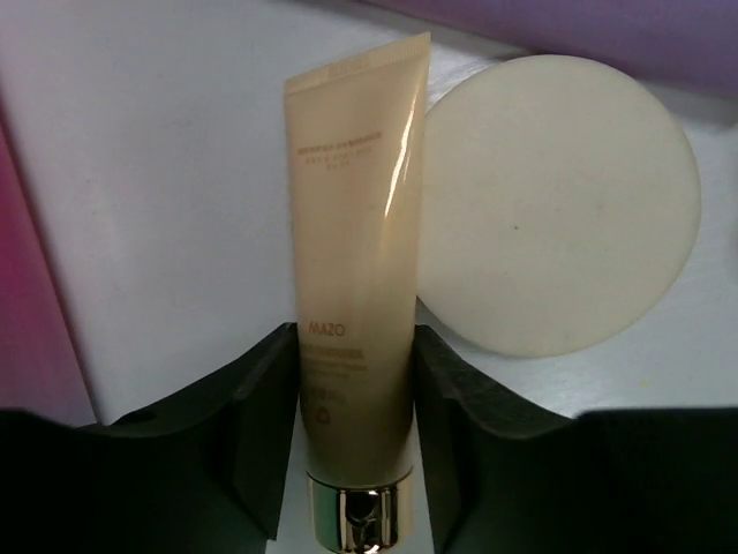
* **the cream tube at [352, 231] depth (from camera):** 0.12m
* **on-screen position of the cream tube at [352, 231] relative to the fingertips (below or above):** above
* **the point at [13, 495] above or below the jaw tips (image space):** below
